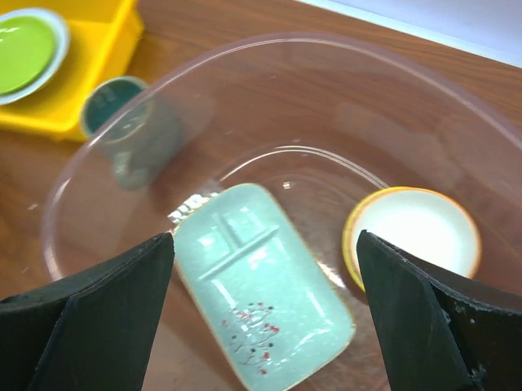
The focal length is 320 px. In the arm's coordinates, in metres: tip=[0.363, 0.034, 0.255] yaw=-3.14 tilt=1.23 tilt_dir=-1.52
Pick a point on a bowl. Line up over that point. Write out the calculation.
Bowl: at (327, 120)
Going straight down, the gripper lands at: (291, 284)
Gap right in the image ~ 0.048 m
Gap up in the image ~ 0.180 m
Image right, in the arm's axes = (cos(yaw), sin(yaw)) = (cos(-3.14), sin(-3.14)) = (-1.000, -0.002)
Image up, in the arm's axes = (-sin(yaw), cos(yaw)) = (0.002, -1.000)
Move = gap right * image right + gap up * image up = 0.048 * (-1.000, -0.002) + 0.180 * (0.002, -1.000) = (-0.048, -0.180) m
Goal = tip + move = (0.363, 0.034) + (-0.048, -0.180) = (0.315, -0.146) m
Distance to move = sqrt((-0.048)**2 + (-0.180)**2) = 0.186 m
Lined up before moving (within 0.02 m)? 0.186 >= 0.02, so no
